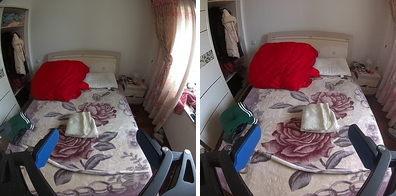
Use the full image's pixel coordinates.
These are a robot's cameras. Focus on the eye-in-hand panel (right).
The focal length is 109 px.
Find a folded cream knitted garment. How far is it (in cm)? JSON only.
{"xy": [319, 118], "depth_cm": 74.4}
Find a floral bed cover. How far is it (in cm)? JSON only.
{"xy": [303, 175], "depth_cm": 50.8}
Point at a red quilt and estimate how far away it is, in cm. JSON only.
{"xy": [282, 66], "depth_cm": 120.1}
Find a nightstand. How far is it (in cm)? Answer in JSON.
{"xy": [367, 79], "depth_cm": 152.4}
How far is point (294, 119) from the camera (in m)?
0.890
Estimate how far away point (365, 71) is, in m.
1.552
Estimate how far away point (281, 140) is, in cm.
72.8
